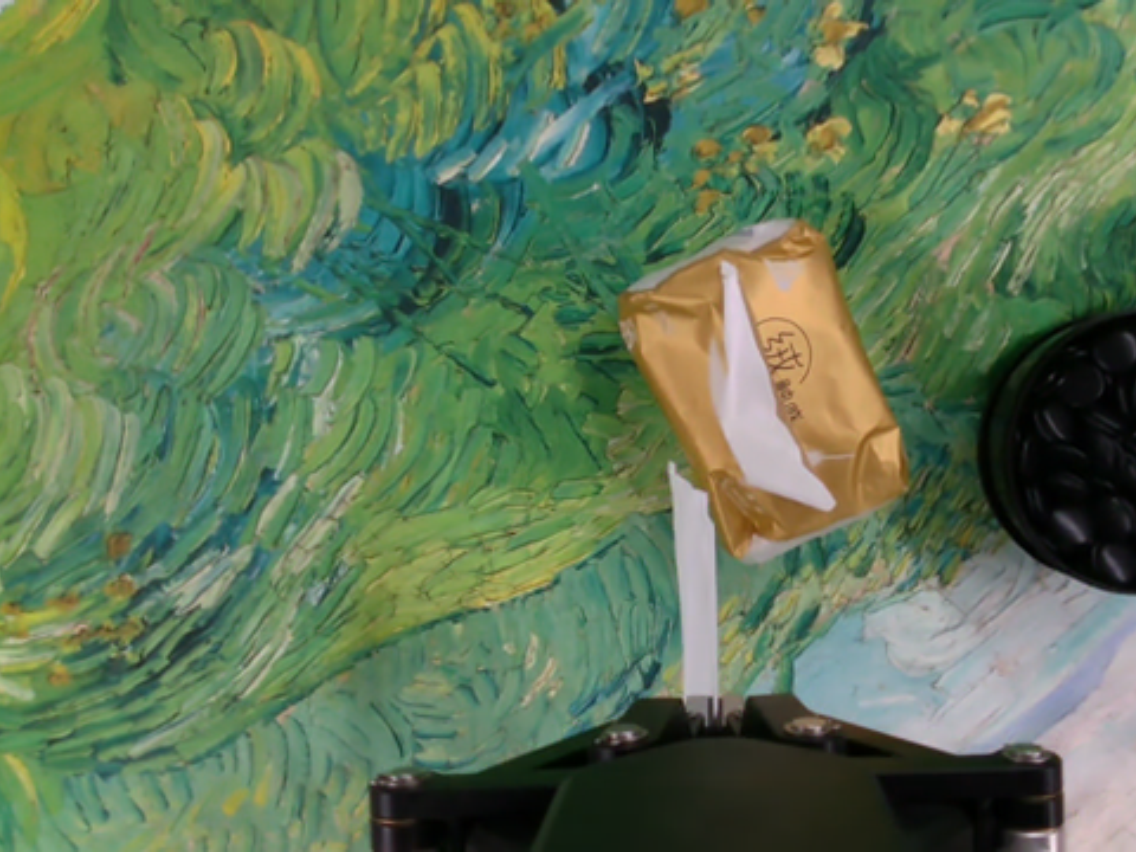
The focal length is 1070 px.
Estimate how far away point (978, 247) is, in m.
0.515
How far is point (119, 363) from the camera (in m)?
0.493
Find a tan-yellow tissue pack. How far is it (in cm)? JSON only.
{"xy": [739, 330], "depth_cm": 44.3}
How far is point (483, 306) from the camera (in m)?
0.502
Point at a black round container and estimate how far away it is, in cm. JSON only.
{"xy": [1132, 448], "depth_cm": 48.1}
